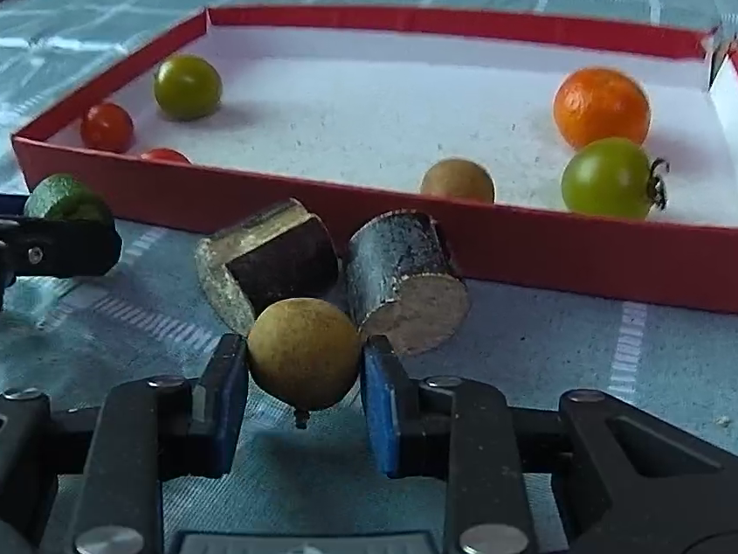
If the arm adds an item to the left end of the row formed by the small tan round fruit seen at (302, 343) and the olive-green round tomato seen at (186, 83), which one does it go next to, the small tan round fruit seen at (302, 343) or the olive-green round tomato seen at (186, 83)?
the olive-green round tomato
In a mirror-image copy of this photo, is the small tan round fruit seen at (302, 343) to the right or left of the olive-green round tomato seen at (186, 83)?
left
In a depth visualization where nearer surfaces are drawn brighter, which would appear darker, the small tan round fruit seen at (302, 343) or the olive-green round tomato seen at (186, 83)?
the olive-green round tomato
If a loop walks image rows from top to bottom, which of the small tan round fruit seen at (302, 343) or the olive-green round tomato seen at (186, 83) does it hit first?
the olive-green round tomato
